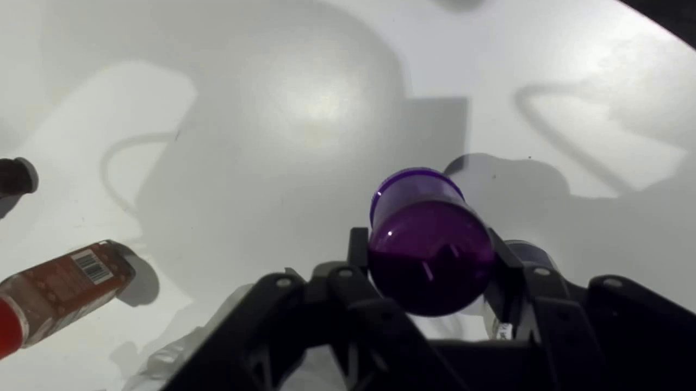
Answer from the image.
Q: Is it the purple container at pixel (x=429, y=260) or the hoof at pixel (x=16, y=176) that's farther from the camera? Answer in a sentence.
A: That would be the hoof.
